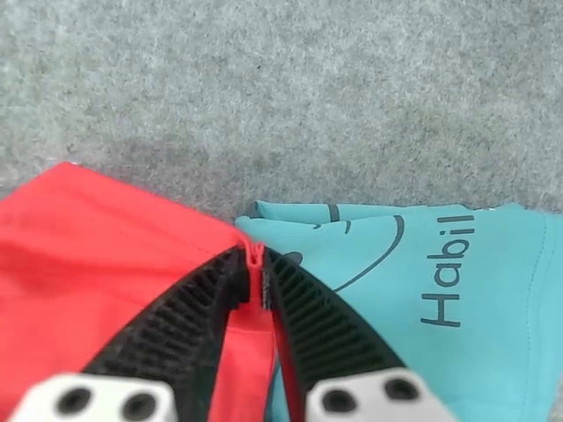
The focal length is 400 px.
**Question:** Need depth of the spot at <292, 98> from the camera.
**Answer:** About 19.0 cm

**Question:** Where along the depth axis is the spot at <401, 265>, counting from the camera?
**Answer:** About 19.0 cm

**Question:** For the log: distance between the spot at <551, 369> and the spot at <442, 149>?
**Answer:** About 12.5 cm

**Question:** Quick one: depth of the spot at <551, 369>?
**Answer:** About 20.2 cm

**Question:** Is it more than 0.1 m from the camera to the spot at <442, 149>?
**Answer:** Yes

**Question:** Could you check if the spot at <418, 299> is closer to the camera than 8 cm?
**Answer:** No

